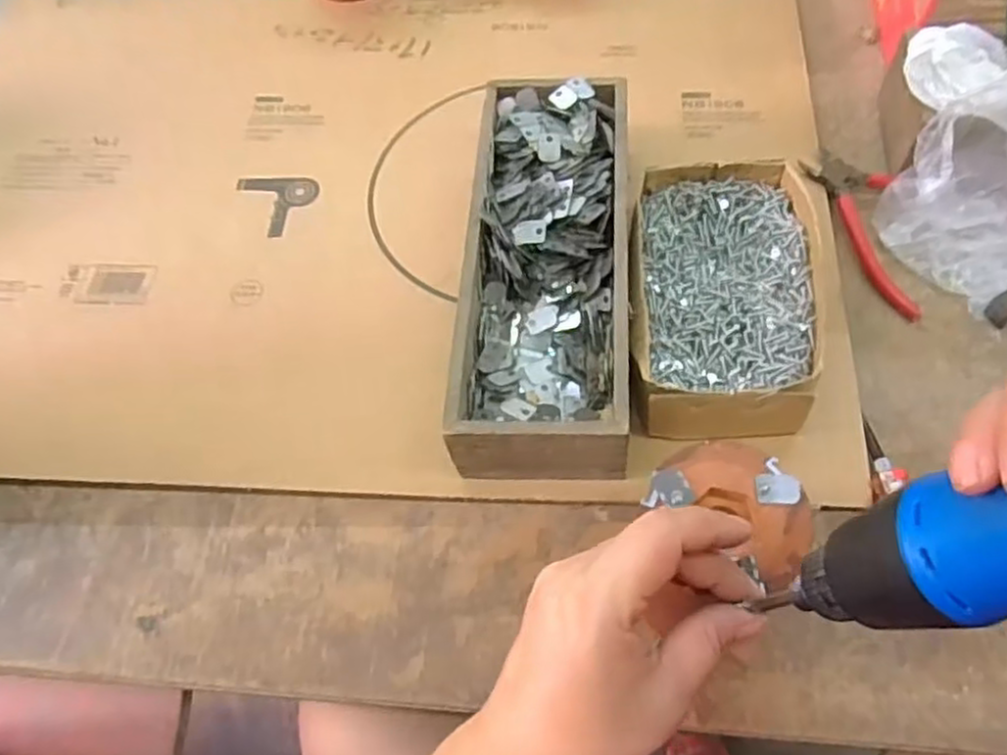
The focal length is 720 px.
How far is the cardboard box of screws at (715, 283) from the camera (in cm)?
46.5
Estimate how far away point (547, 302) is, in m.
0.44
